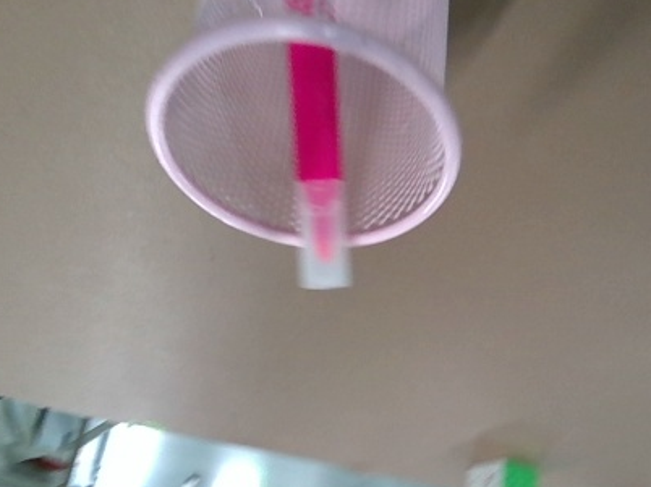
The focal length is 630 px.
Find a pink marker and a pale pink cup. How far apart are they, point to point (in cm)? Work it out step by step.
Pink marker: at (311, 102), depth ≈ 16.2 cm
Pale pink cup: at (412, 183), depth ≈ 18.0 cm
Offset in the image plane ≈ 3.3 cm
Depth offset = 18.0 - 16.2 = 1.8 cm
Total distance = √(offset in the image plane² + depth offset²) = √(3.3² + 1.8²) = 3.8 cm
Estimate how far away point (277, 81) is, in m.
0.192
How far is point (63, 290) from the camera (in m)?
0.480
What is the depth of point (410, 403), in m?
0.595
